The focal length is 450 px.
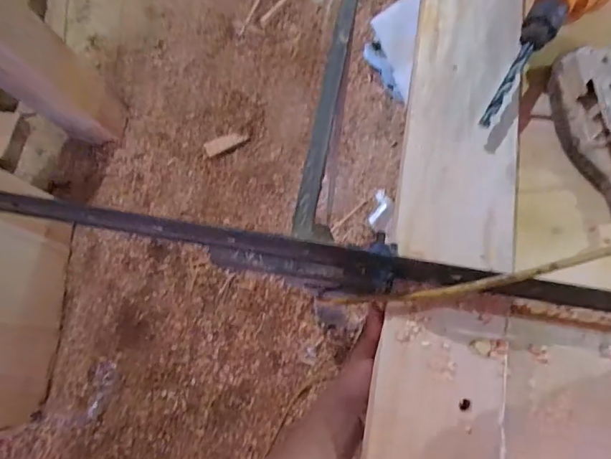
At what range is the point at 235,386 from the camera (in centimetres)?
120.2

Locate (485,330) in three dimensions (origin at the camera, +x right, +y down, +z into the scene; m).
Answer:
(0.178, 0.099, 0.445)

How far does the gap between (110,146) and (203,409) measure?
84.2cm

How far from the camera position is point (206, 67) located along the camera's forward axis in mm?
1571

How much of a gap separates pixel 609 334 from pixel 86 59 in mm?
1491

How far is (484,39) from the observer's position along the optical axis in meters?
0.550

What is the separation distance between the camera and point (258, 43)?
1599 millimetres

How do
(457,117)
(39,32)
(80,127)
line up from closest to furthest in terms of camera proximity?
(457,117)
(39,32)
(80,127)

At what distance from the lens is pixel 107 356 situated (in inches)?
47.72

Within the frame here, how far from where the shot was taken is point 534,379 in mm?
427

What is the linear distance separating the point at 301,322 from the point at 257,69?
0.876m

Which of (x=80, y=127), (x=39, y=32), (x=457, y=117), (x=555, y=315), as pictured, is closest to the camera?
(x=555, y=315)

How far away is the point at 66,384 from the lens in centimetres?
118.1

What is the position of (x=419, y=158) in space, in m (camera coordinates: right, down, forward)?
(0.128, -0.080, 0.507)

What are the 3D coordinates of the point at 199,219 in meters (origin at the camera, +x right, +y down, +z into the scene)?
(-0.319, -0.029, 1.361)

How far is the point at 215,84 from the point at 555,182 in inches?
49.73

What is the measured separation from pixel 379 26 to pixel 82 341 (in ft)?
4.134

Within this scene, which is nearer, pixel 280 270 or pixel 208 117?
pixel 280 270

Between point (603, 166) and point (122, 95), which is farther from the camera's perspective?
point (122, 95)

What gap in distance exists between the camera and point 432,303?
0.453 metres

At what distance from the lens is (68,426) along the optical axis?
3.822 ft

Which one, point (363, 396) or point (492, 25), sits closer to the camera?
point (363, 396)

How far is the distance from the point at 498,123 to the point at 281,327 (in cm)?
88.4
